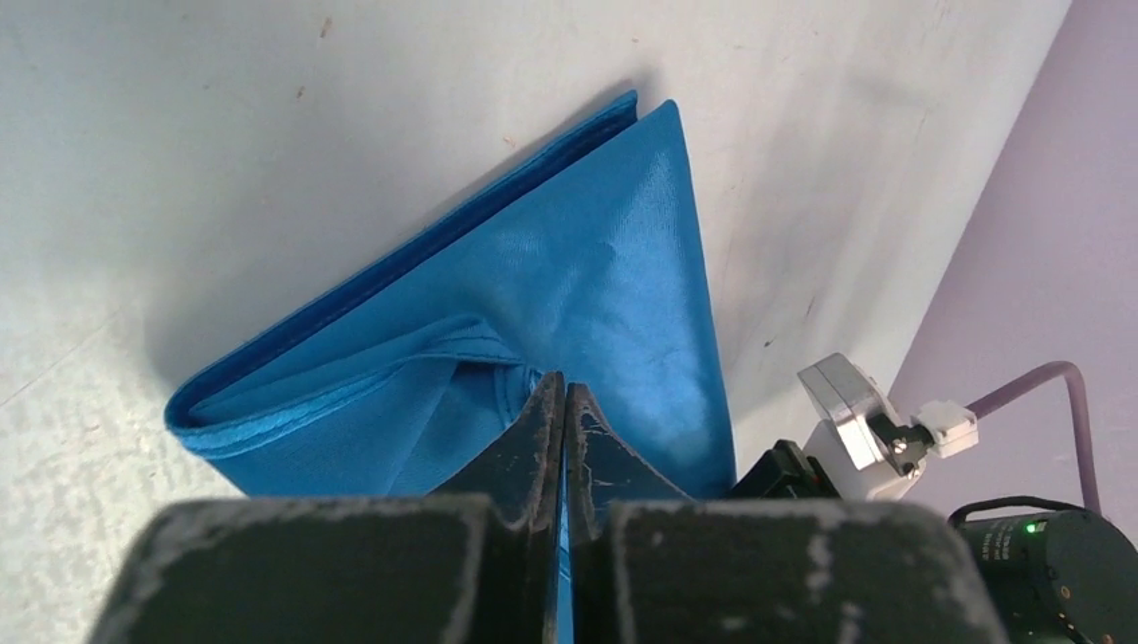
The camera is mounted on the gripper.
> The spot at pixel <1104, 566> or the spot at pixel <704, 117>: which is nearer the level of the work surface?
the spot at pixel <704, 117>
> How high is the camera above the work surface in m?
0.137 metres
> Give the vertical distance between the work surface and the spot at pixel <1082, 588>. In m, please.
0.175 metres
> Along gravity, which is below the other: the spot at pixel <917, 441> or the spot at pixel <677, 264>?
the spot at pixel <677, 264>
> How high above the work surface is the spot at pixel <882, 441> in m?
0.093 metres
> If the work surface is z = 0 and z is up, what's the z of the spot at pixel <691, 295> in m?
0.017 metres
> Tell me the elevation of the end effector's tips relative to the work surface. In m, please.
0.051 metres
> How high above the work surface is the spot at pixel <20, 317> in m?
0.000 metres
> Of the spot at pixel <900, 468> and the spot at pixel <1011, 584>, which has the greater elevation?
the spot at pixel <1011, 584>
